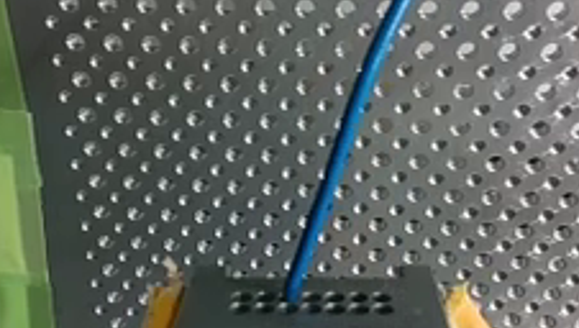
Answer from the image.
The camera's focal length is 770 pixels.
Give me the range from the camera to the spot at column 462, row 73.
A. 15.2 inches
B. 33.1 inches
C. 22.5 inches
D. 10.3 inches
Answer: A. 15.2 inches
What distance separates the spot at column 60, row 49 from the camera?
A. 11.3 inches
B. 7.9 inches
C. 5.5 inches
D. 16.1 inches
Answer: D. 16.1 inches
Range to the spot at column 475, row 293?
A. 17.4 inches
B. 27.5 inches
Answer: A. 17.4 inches
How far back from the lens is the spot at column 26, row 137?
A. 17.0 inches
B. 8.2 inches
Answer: A. 17.0 inches
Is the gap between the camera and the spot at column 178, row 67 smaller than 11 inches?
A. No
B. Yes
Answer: A. No
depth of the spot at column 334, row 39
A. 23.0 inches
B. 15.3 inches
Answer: B. 15.3 inches
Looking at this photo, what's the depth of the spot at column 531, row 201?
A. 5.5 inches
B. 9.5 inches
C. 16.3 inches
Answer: C. 16.3 inches
